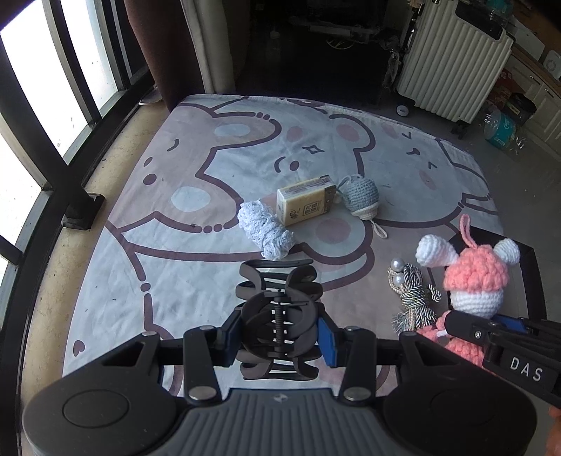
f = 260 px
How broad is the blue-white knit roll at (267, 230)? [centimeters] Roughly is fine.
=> About 4 cm
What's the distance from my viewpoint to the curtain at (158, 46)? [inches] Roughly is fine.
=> About 13 in
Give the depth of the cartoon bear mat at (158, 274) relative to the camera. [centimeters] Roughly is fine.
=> About 32 cm
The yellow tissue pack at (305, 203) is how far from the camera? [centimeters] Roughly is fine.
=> About 33 cm
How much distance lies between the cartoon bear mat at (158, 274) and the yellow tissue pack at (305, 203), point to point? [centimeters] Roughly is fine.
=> About 21 cm
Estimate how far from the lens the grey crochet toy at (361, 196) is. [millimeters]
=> About 334 mm
